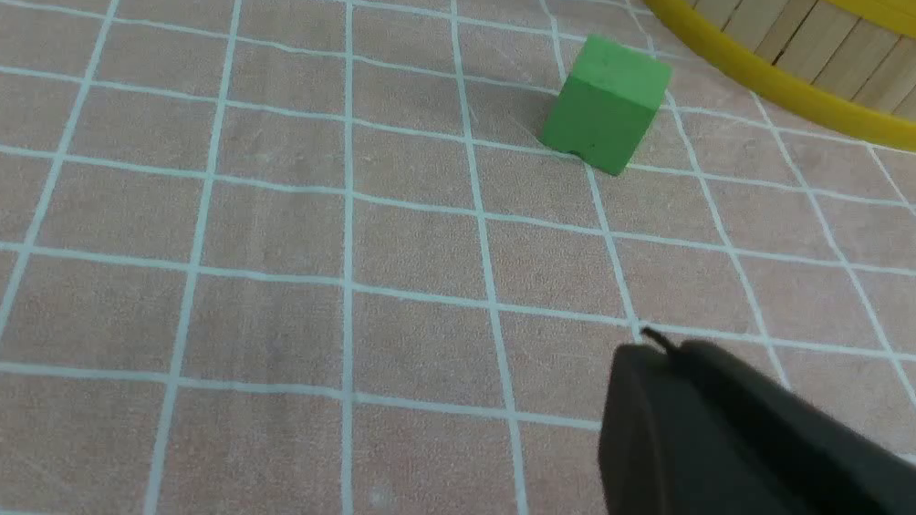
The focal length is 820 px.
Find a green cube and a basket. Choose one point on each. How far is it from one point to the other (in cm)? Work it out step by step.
Green cube: at (606, 104), depth ≈ 30.6 cm
Basket: at (777, 13), depth ≈ 36.5 cm
Difference in the image plane ≈ 10.5 cm
Depth difference = 36.5 - 30.6 = 5.9 cm
Straight-line distance = sqrt(difference in the image plane^2 + depth difference^2) = sqrt(10.5^2 + 5.9^2) = 12.0 cm
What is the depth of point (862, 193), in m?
0.348
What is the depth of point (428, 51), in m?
0.356
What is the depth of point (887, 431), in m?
0.262
